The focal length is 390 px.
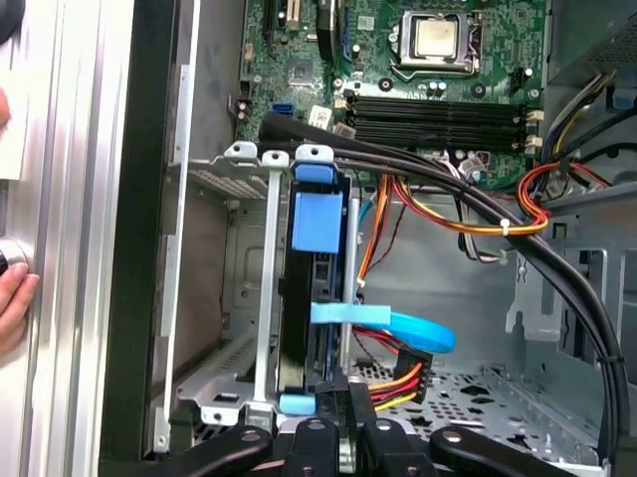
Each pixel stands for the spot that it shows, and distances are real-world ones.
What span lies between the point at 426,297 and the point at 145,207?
240mm

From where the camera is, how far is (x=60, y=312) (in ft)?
1.132

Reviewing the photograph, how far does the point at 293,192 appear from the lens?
183 millimetres

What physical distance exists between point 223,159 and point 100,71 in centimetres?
25.3

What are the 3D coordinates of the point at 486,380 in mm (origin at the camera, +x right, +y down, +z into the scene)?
(130, 106, 304)

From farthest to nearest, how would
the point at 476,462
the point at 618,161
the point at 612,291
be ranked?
the point at 618,161, the point at 612,291, the point at 476,462

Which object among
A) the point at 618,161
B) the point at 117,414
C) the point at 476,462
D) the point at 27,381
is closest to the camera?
the point at 476,462

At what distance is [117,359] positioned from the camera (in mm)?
164

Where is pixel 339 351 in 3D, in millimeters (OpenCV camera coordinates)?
(10, 52, 189)

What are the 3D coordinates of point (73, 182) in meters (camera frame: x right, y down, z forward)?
(-0.219, -0.055, 0.348)

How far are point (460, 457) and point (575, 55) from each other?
0.311 meters

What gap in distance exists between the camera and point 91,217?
347 millimetres

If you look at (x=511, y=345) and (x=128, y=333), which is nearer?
(x=128, y=333)

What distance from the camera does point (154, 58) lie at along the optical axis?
0.166 metres

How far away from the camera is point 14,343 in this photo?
0.332m

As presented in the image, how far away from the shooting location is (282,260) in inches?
7.33

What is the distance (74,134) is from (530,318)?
40.2 centimetres

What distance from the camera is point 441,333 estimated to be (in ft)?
0.568

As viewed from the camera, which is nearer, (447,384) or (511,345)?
(447,384)

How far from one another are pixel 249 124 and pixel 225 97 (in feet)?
0.128

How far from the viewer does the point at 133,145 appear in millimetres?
165

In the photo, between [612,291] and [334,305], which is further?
[612,291]

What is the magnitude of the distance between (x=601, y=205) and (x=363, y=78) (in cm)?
19.4
